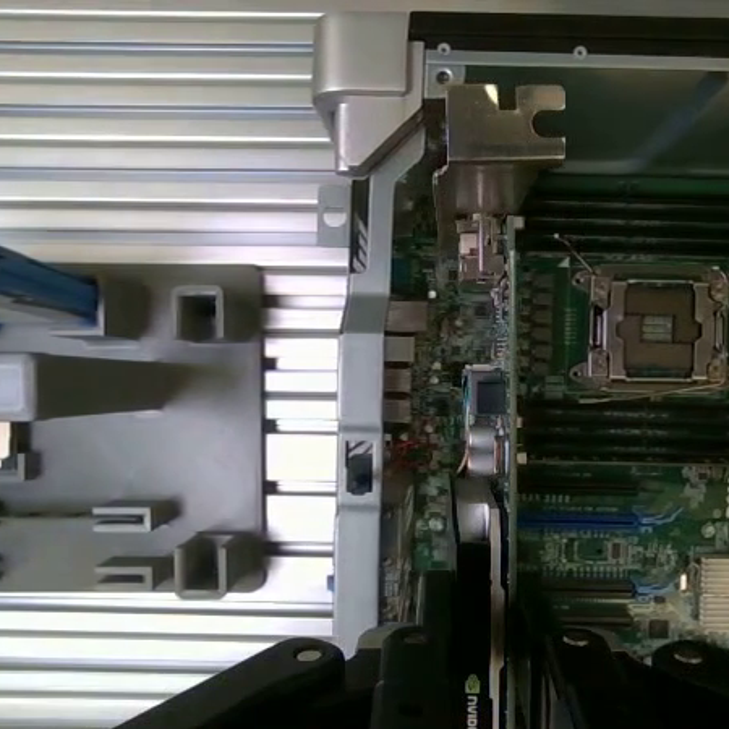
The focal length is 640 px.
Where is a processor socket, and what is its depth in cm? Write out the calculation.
Location: (656, 316)
Opposite edges: (589, 327), (725, 330)
Apparent span = √((725 - 589)² + (330 - 327)²) = 136 px
Actual span ≈ 8.1 cm
Depth = focal length · actual span / apparent span = 640 · 8.1 / 136 = 38.1 cm
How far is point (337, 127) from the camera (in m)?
0.242
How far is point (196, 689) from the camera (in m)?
0.096
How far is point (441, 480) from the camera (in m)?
0.384
